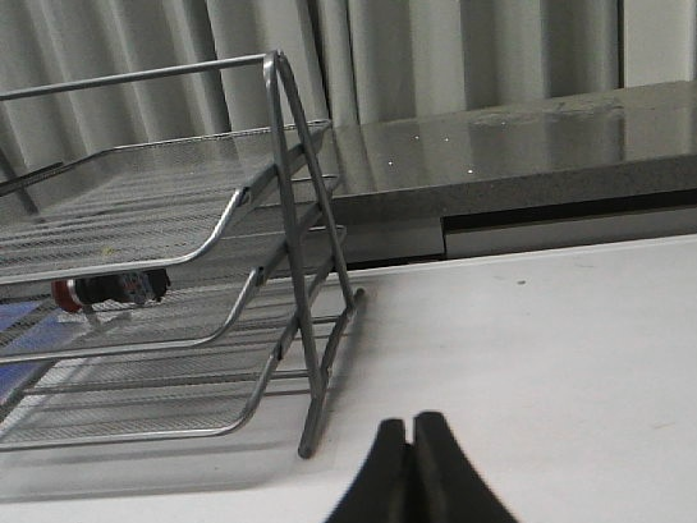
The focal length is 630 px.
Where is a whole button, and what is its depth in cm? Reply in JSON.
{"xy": [113, 289], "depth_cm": 47.9}
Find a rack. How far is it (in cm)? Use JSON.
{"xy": [193, 257], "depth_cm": 38.3}
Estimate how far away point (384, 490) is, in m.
0.086
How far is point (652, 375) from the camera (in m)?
0.485
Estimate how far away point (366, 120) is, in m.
1.275
